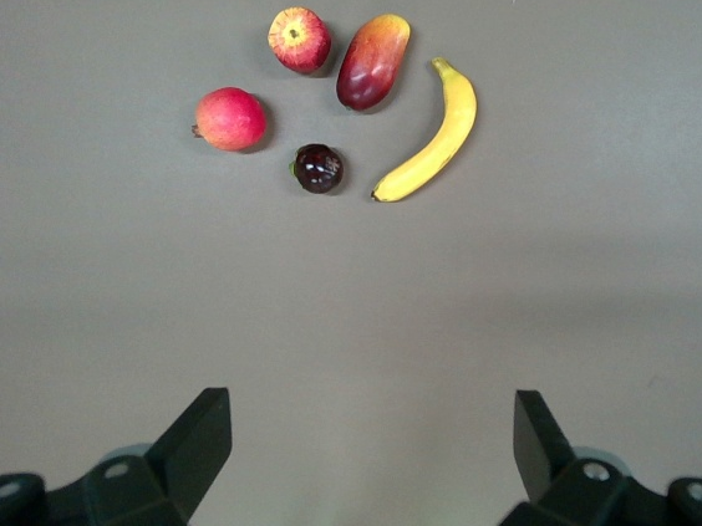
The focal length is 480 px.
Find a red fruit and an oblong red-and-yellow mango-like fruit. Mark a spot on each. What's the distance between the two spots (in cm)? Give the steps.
Red fruit: pixel (230, 118), depth ≈ 55.8 cm
Oblong red-and-yellow mango-like fruit: pixel (375, 56), depth ≈ 55.5 cm
Difference in the image plane ≈ 18.2 cm
Depth difference = 55.8 - 55.5 = 0.3 cm
Straight-line distance = √(difference in the image plane² + depth difference²) = √(18.2² + 0.3²) = 18.2 cm
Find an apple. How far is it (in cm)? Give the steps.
Position in the image: (300, 40)
Opposite edges: (279, 60), (320, 18)
Size in pixels = √((320 - 279)² + (60 - 18)²) = 59 px
Physical size ≈ 6.7 cm
Depth = focal length × physical size / size in pixels = 480 × 6.7 / 59 = 54.5 cm
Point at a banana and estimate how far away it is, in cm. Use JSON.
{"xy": [430, 159], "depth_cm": 58.2}
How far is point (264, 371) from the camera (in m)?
0.66
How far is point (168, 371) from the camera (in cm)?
66.5
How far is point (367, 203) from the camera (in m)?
0.63
